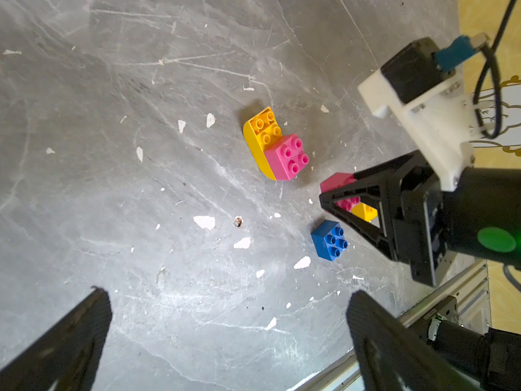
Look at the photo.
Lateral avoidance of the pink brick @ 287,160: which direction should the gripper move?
Left.

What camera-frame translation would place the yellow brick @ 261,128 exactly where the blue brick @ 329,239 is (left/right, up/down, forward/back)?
3.3 inches right, 4.4 inches down, 1.7 inches forward.

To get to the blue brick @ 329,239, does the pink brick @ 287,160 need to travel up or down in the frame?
Down.

